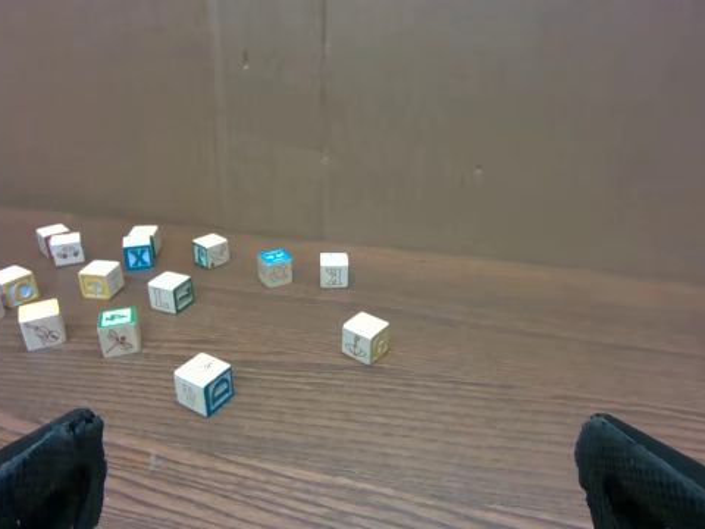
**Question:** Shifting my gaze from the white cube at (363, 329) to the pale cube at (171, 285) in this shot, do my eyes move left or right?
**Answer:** Left

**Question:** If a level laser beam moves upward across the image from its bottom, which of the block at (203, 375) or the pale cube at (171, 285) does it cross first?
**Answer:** The block

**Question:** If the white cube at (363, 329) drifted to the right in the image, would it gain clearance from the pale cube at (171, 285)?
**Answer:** Yes

